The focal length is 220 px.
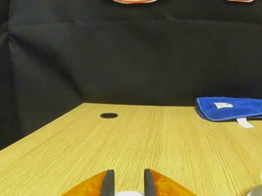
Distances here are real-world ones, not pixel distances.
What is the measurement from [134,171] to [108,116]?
1.038 ft

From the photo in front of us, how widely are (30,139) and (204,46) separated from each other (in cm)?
58.6

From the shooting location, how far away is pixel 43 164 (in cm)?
34.4

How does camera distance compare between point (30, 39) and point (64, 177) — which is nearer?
point (64, 177)

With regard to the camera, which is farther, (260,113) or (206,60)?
(206,60)

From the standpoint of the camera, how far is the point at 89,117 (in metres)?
0.627

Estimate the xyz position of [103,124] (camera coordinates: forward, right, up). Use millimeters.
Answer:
(573, -76, -83)

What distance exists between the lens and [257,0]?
54.3 centimetres

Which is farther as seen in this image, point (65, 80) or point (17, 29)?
point (65, 80)

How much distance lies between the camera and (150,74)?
704 millimetres

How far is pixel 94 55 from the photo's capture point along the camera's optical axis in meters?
0.701

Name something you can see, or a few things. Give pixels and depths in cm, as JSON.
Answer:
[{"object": "wooden tabletop", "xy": [73, 152], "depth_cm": 40.4}, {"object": "folded blue towel", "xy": [250, 108], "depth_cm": 59.8}]

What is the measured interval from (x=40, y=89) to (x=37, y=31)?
0.230 m

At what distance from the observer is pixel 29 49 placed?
65.2 centimetres

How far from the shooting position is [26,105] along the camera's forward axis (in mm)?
703

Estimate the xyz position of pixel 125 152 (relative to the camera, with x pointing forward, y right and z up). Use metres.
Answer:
(0.417, -0.012, -0.125)

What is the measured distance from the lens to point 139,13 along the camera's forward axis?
63.2 cm

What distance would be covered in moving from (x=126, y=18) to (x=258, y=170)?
601 millimetres
